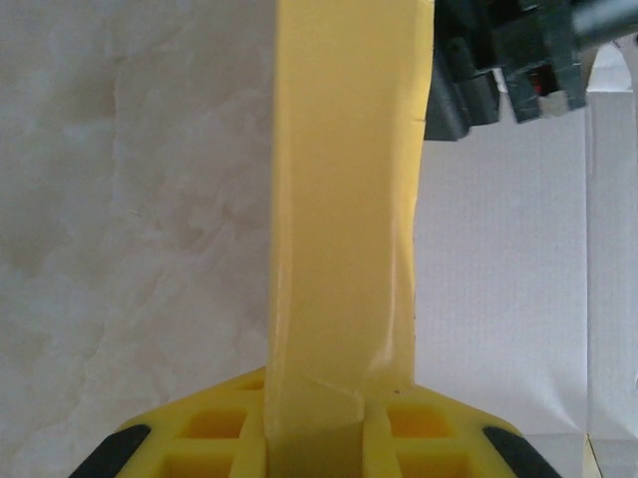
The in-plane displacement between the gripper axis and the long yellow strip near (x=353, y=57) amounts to 6 mm to the right and 71 mm up.
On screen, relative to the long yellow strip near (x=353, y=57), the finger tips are lower.
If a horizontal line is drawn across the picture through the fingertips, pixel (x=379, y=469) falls below it.
